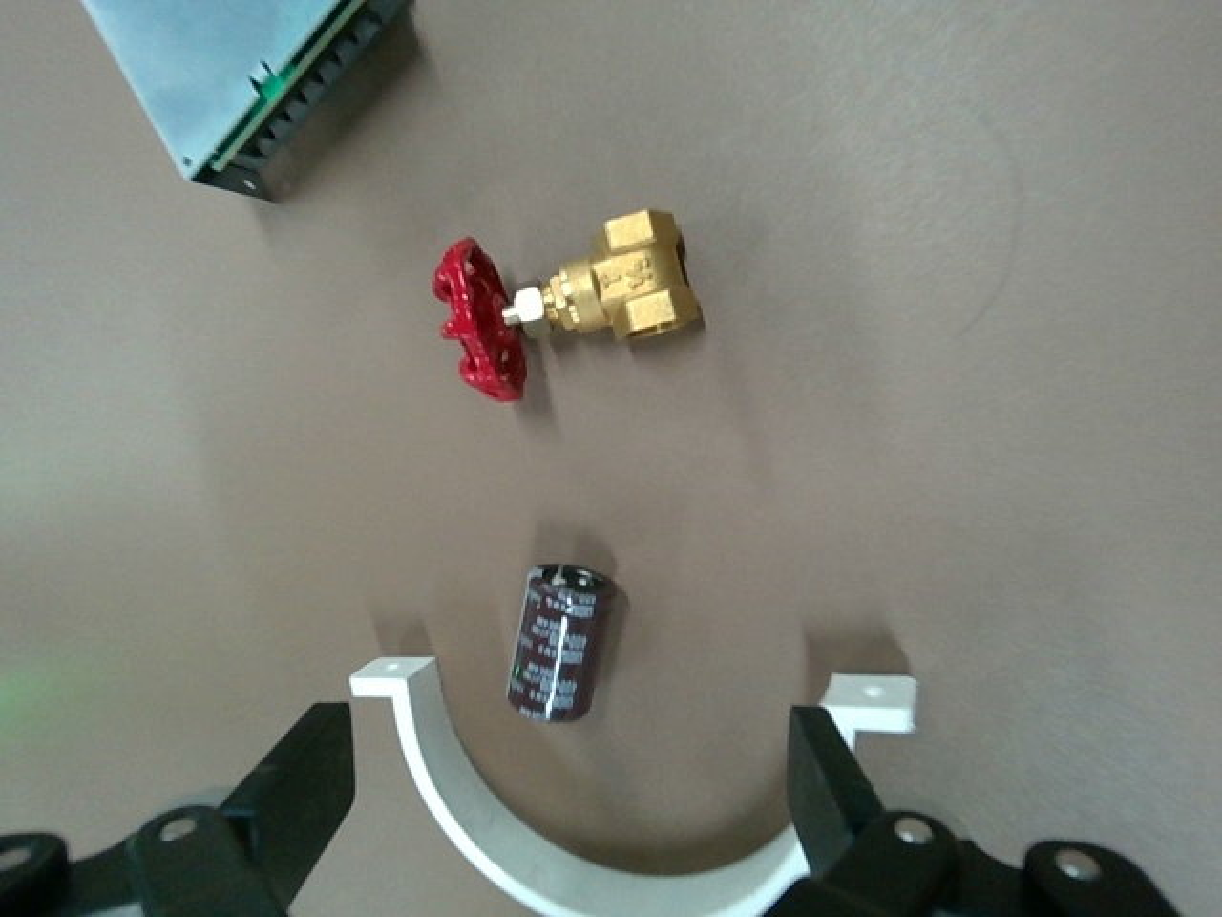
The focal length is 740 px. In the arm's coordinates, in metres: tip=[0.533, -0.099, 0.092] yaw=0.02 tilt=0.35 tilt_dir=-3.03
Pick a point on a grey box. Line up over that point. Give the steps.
Grey box: at (251, 79)
Where the gripper would land: (683, 615)
Offset right in the picture ≈ -0.135 m
Offset up in the picture ≈ 0.181 m
Picture right, in the arm's axes = (cos(yaw), sin(yaw)) = (cos(0.02), sin(0.02)) = (1.000, 0.020)
Picture up, in the arm's axes = (-sin(yaw), cos(yaw)) = (-0.020, 1.000)
Move = offset right * picture right + offset up * picture up = -0.135 * (1.000, 0.020) + 0.181 * (-0.020, 1.000) = (-0.139, 0.178) m
Target = tip + move = (0.533, -0.099) + (-0.139, 0.178) = (0.394, 0.079) m
Distance to move = sqrt((-0.139)^2 + 0.178^2) = 0.226 m
Lined up before the move (within 0.02 m)? 0.226 >= 0.02, so no
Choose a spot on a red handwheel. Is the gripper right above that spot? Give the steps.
Red handwheel: at (489, 337)
Where the gripper would land: (683, 615)
Offset right in the picture ≈ -0.049 m
Offset up in the picture ≈ 0.094 m
Picture right, in the arm's axes = (cos(yaw), sin(yaw)) = (cos(0.02), sin(0.02)) = (1.000, 0.020)
Picture up, in the arm's axes = (-sin(yaw), cos(yaw)) = (-0.020, 1.000)
Move = offset right * picture right + offset up * picture up = -0.049 * (1.000, 0.020) + 0.094 * (-0.020, 1.000) = (-0.051, 0.093) m
Target = tip + move = (0.533, -0.099) + (-0.051, 0.093) = (0.482, -0.006) m
Distance to move = sqrt((-0.051)^2 + 0.093^2) = 0.106 m
Lined up (within 0.02 m)? 0.106 >= 0.02, so no
